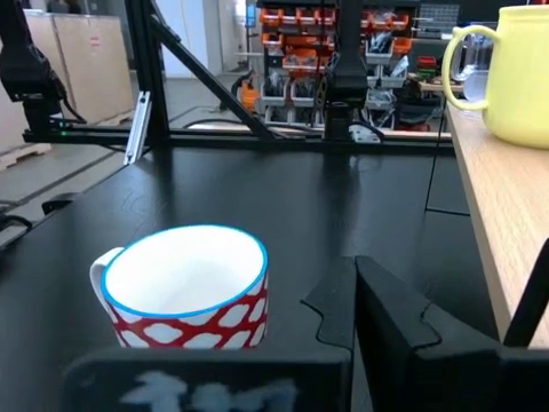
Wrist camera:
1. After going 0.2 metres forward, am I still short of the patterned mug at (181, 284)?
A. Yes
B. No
B. No
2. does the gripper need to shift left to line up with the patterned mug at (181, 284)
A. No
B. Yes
B. Yes
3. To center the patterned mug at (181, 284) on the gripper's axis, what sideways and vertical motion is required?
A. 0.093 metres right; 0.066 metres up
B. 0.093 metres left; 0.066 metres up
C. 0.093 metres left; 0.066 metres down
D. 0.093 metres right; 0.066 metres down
C. 0.093 metres left; 0.066 metres down
